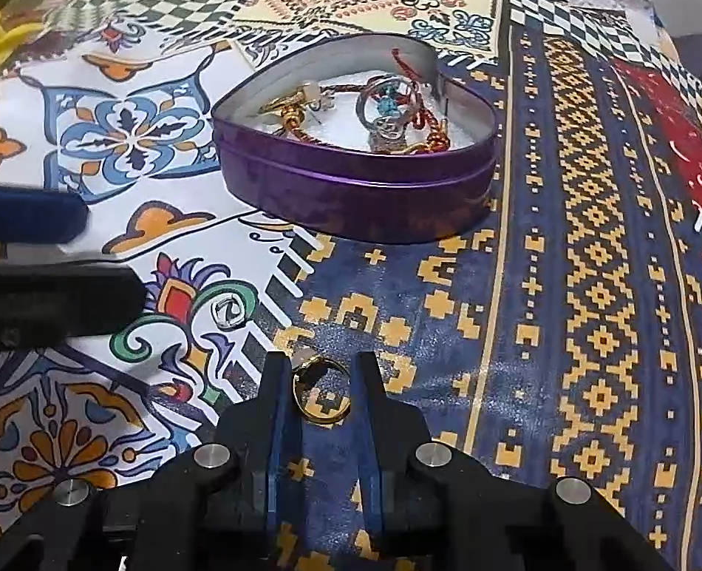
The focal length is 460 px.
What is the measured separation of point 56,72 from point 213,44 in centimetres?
9.6

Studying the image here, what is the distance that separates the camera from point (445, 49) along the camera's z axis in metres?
0.230

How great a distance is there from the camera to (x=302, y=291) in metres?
0.141

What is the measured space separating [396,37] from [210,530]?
0.199 metres

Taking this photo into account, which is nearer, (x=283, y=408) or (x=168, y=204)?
(x=283, y=408)

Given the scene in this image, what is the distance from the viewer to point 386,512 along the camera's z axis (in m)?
0.070

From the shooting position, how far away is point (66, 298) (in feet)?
0.283

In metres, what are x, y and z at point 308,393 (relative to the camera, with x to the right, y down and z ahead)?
(-0.011, 0.030, 0.122)

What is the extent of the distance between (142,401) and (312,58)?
0.154 metres

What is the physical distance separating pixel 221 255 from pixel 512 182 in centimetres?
11.3

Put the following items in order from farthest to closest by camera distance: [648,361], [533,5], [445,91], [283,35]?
[533,5]
[283,35]
[445,91]
[648,361]

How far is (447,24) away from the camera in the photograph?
24.8 cm

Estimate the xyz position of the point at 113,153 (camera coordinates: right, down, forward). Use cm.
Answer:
(-10.5, -5.8, 17.8)

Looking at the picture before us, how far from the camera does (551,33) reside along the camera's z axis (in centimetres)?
25.7

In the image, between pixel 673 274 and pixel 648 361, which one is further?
pixel 673 274

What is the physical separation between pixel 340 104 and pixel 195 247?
3.01 inches

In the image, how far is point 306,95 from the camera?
0.167 meters

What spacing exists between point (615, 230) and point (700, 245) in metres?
0.047

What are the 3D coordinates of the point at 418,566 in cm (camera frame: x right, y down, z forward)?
(1.7, 6.7, 9.4)

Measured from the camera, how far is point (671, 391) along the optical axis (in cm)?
11.2

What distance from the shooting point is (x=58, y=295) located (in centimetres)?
8.6

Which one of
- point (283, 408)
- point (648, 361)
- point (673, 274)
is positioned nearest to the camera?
point (283, 408)

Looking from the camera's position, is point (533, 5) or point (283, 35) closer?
point (283, 35)
